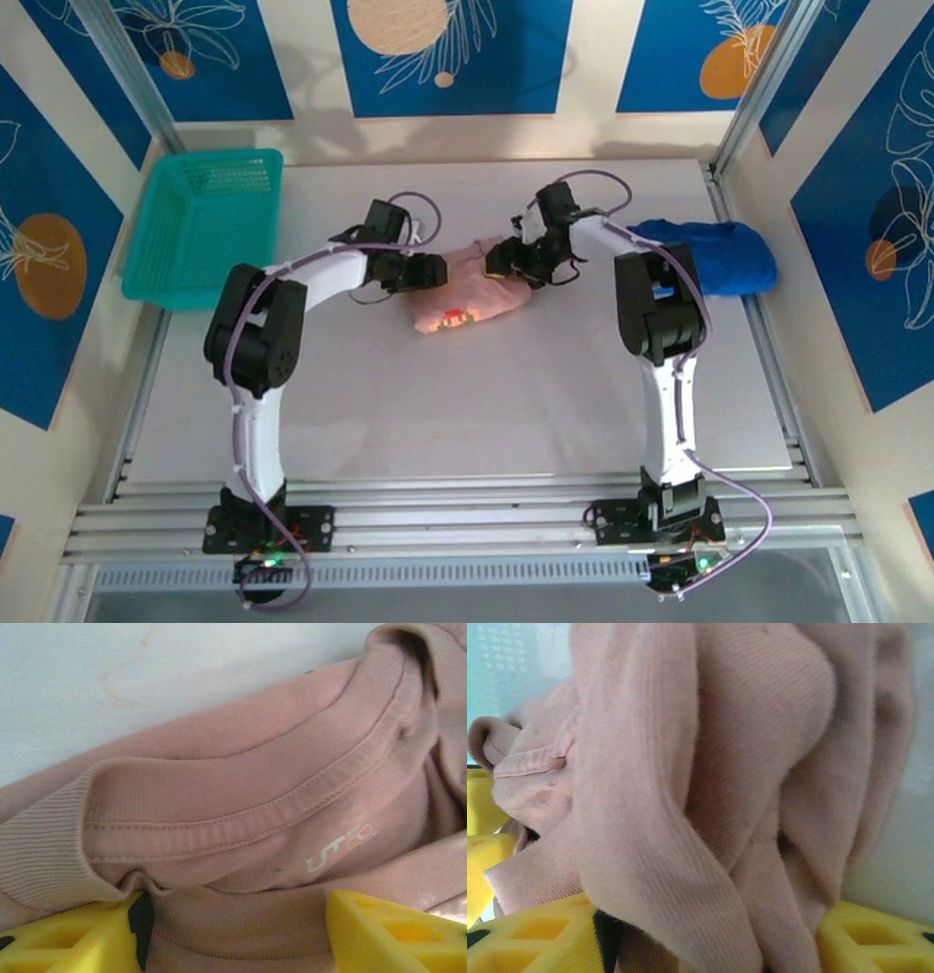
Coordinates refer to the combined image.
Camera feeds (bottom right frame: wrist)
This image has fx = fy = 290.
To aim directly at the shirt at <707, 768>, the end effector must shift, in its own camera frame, up.
